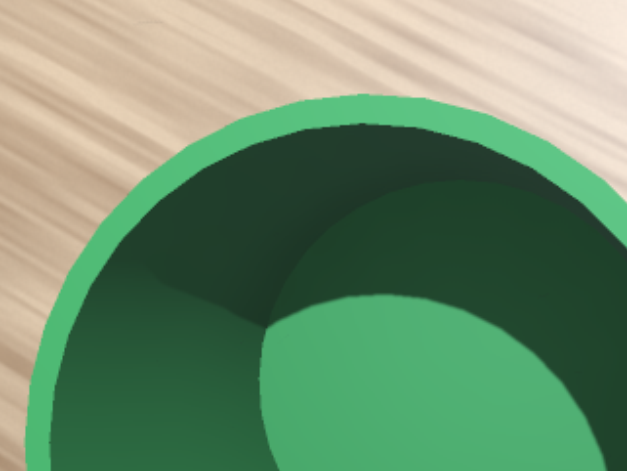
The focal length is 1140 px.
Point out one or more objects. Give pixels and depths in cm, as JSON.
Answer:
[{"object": "mug", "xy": [409, 411], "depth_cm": 19.1}]

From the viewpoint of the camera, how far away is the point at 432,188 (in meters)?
0.19

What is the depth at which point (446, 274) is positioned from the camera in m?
0.19

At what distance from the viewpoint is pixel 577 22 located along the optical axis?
0.19 m

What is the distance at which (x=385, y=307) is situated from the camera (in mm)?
192

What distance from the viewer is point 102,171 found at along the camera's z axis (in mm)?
211

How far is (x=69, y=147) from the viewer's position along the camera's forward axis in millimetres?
212

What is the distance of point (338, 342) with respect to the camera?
194 millimetres

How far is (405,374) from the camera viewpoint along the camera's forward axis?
19.1 cm
